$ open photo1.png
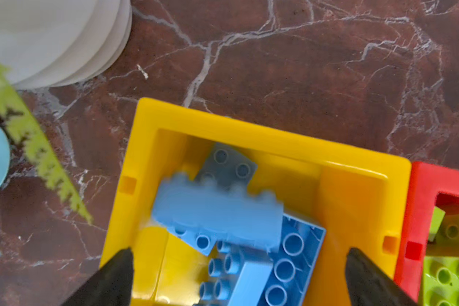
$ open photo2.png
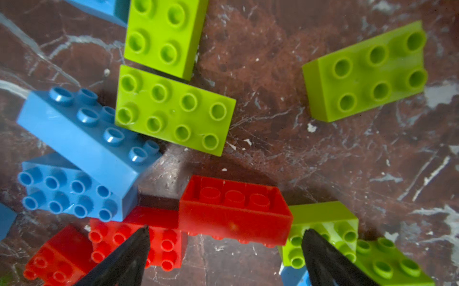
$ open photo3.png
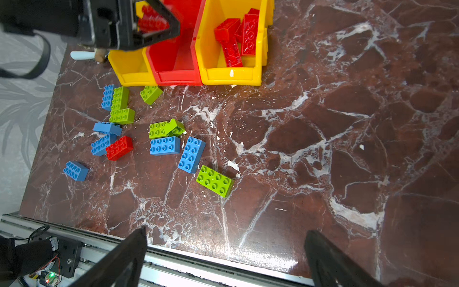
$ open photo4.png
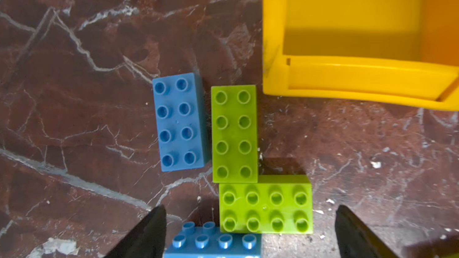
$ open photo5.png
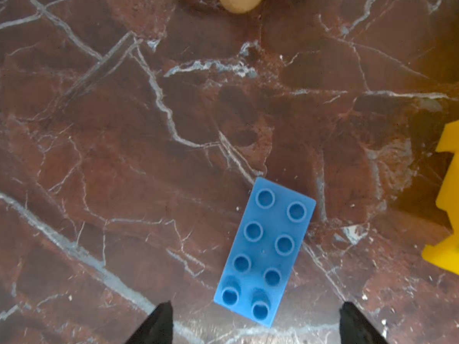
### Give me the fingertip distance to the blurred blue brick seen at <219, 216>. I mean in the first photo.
1.4 in

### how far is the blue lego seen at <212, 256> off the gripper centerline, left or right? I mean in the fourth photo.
0.9 in to the left

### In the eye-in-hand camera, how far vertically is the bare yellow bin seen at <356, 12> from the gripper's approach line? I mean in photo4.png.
2.9 in up

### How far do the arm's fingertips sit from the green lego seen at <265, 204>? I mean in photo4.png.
2.1 in

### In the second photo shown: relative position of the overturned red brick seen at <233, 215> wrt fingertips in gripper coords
0.3 in to the right; 0.5 in up; 0.1 in forward

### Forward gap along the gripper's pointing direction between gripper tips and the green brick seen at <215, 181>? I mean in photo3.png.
6.7 in

